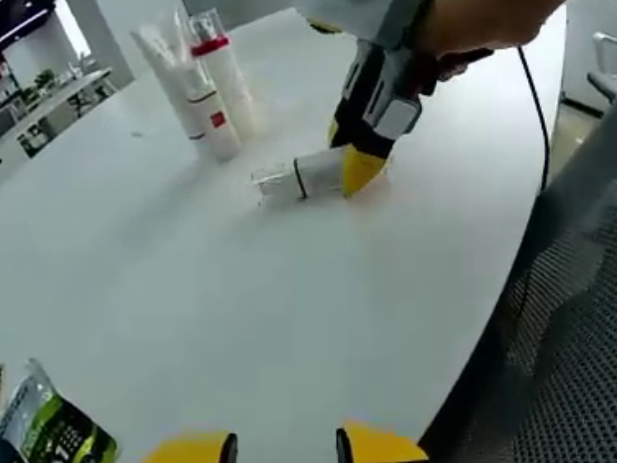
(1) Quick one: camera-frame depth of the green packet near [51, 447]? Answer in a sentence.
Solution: The scene depth at the green packet near [51, 447] is 16.4 cm.
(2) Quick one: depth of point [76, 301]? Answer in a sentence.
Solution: The scene depth at point [76, 301] is 27.5 cm.
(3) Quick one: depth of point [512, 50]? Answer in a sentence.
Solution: The scene depth at point [512, 50] is 50.9 cm.
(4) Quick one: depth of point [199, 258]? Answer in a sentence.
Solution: The scene depth at point [199, 258] is 27.3 cm.
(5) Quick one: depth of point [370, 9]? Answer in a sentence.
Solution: The scene depth at point [370, 9] is 18.0 cm.
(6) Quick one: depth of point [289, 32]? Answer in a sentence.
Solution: The scene depth at point [289, 32] is 85.7 cm.
